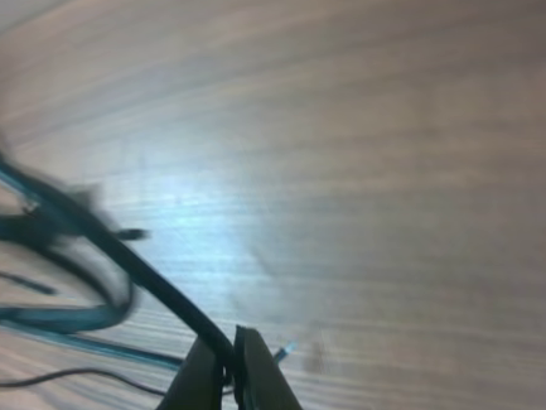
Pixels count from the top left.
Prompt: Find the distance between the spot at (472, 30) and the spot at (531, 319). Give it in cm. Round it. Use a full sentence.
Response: The distance from the spot at (472, 30) to the spot at (531, 319) is 25 cm.

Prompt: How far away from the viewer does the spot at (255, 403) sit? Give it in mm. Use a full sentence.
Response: The distance between the lens and the spot at (255, 403) is 61 mm.

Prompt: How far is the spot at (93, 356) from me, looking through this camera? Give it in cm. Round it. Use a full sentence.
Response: The camera sees the spot at (93, 356) at a depth of 49 cm.

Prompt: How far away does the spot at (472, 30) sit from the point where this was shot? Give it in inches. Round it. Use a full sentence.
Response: The z-distance from the camera to the spot at (472, 30) is 15 in.

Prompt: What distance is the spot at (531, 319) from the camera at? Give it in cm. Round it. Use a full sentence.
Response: The range from the camera to the spot at (531, 319) is 33 cm.

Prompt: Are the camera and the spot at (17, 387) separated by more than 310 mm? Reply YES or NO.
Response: YES.

